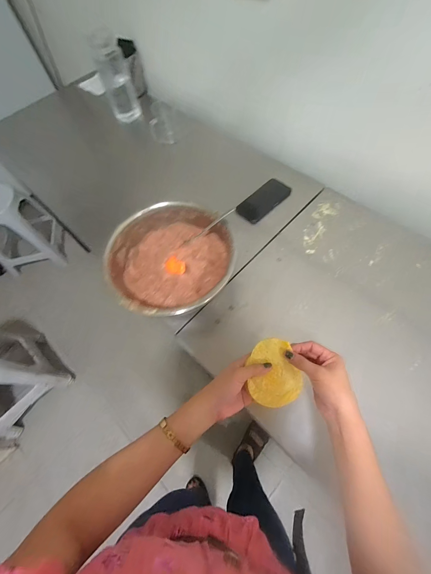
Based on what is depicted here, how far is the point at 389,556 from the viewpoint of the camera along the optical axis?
0.267 metres

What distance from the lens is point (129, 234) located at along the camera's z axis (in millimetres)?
597

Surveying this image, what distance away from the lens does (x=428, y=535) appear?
40.3 centimetres

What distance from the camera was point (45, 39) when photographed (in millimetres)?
1246

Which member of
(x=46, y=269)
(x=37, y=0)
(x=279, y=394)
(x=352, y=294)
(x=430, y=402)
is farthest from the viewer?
(x=46, y=269)

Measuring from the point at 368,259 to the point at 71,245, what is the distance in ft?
5.714

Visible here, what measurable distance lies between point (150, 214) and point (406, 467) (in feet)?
2.354

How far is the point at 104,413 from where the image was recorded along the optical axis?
1.335m

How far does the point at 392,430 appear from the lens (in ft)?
1.572

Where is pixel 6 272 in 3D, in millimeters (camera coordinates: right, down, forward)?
(-1301, -88, 1580)

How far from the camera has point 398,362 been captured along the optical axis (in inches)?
20.47

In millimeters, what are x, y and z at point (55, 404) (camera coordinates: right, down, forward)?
(-821, 605, 1304)

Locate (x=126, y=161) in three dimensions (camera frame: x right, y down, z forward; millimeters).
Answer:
(-383, -540, 1095)

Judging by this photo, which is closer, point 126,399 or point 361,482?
point 361,482

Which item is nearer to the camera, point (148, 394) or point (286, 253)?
point (286, 253)

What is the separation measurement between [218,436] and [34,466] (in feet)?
2.868

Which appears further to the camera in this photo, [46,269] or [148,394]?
[46,269]

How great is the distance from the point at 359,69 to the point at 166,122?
57.6 cm

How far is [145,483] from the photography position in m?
0.322

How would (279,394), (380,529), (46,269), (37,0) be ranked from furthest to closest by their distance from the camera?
(46,269) → (37,0) → (279,394) → (380,529)

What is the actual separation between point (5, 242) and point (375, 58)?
6.241 ft

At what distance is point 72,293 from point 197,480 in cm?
141.8

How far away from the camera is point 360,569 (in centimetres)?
27.9
